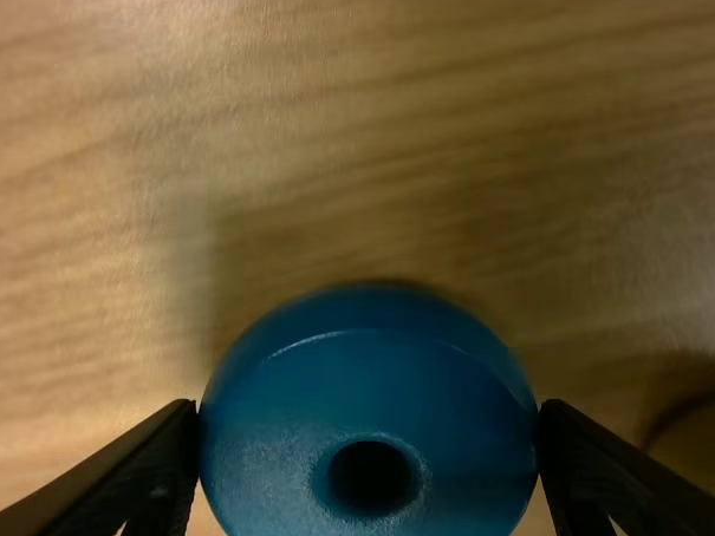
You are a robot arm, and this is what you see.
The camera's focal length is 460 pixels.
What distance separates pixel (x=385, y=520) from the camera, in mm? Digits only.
87
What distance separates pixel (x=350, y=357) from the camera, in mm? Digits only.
78
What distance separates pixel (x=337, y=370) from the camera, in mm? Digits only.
79
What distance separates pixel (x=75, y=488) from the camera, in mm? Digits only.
60
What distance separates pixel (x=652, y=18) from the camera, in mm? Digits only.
77
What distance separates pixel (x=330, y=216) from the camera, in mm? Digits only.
89
